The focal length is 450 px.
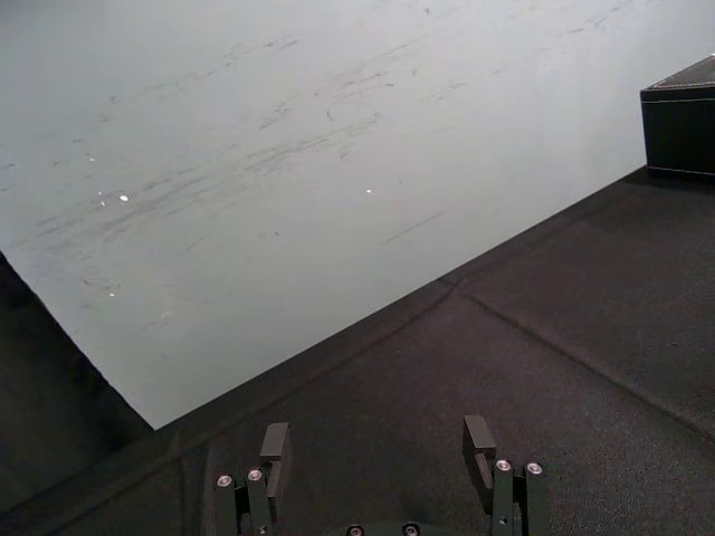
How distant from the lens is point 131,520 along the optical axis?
39.2 cm

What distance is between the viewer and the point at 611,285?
408 mm

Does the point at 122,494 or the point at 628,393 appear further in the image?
the point at 122,494

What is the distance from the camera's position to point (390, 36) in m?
0.610

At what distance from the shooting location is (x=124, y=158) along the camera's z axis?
57.9 centimetres

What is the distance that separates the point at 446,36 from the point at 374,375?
487 millimetres

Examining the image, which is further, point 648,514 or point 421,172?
point 421,172

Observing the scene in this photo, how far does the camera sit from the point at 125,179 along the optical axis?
1.914 ft

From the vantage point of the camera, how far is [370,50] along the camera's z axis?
1.998 ft

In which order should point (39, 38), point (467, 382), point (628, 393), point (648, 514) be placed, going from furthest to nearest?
point (39, 38), point (467, 382), point (628, 393), point (648, 514)

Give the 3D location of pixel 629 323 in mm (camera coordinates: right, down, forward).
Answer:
(217, 45, 356)

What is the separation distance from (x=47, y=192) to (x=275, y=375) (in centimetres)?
38.6

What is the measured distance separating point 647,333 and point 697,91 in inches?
12.28

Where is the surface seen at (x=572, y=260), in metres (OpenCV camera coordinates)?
(0.226, -0.008, 0.472)

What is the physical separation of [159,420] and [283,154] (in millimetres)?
437

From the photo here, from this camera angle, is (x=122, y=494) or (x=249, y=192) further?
(x=249, y=192)

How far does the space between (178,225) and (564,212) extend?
51.7 cm

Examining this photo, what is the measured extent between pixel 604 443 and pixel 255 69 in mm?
567

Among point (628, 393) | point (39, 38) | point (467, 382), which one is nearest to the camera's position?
point (628, 393)

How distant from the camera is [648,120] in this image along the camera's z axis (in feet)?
1.793

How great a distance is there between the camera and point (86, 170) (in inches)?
22.58

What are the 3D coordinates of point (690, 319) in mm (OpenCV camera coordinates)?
(248, 39, 331)

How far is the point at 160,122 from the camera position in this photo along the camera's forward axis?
1.895 feet
